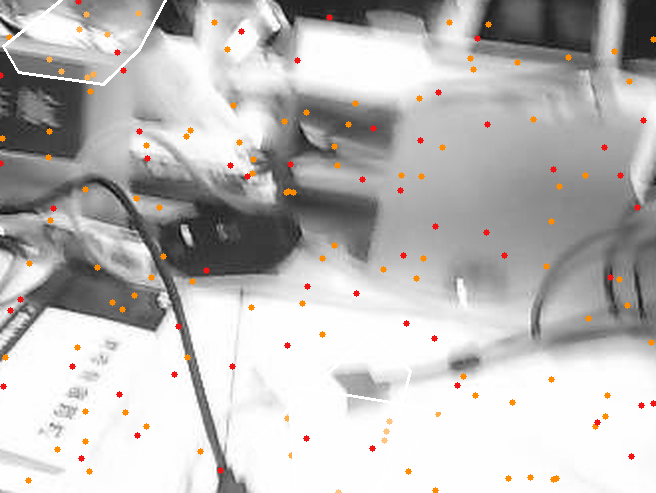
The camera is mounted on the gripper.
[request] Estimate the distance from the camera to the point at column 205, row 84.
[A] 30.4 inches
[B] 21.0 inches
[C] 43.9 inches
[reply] [A]
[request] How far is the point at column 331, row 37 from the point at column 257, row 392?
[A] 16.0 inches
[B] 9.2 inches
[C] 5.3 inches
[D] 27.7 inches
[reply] [A]
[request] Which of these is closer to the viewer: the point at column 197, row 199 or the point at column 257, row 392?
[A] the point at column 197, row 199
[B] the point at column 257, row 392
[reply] [B]
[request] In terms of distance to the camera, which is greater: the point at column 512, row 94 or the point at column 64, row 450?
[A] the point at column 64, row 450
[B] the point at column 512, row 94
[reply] [B]
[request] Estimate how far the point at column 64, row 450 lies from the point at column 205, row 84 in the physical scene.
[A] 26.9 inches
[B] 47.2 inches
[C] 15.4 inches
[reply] [C]
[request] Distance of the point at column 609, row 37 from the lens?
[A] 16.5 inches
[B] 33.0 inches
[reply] [B]
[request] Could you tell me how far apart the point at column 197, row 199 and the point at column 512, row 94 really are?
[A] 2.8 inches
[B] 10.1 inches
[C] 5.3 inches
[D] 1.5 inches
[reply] [B]
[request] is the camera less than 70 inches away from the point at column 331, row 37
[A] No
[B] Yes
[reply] [B]
